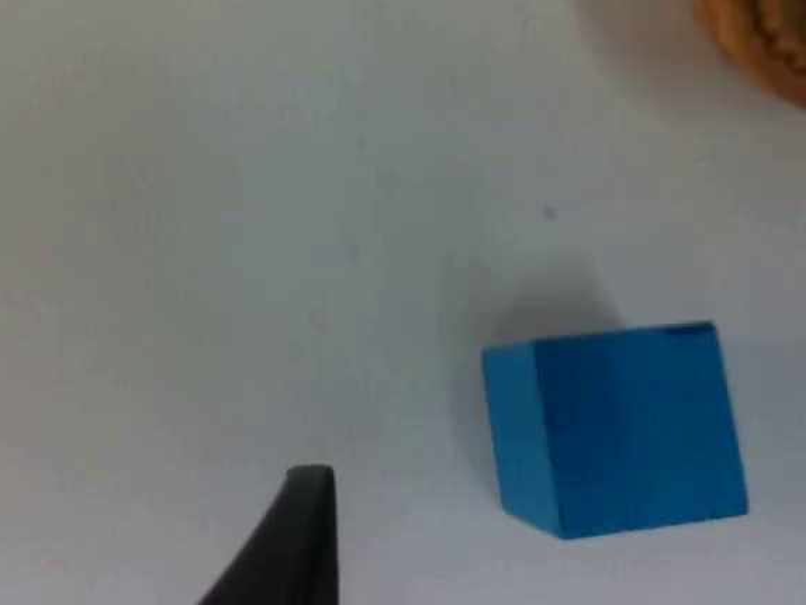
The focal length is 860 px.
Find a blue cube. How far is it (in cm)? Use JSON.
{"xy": [616, 428], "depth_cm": 20.6}
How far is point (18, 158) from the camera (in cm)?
25.2
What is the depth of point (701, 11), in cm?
26.9
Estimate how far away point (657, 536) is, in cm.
25.6
